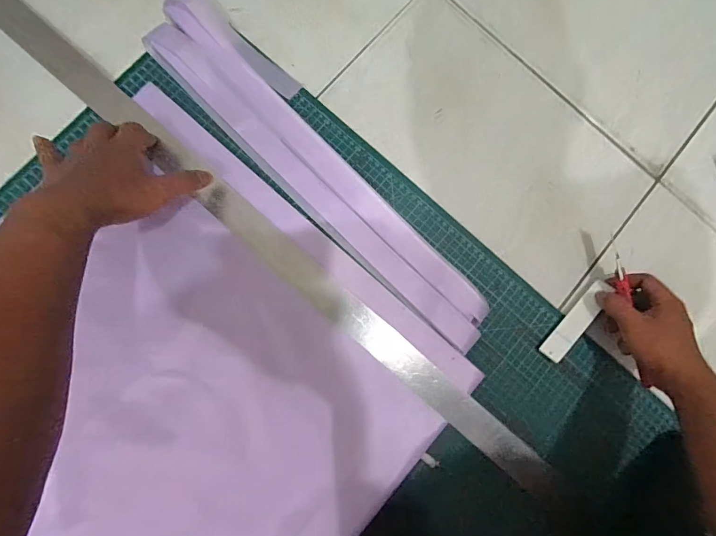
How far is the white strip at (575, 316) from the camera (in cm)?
44.0
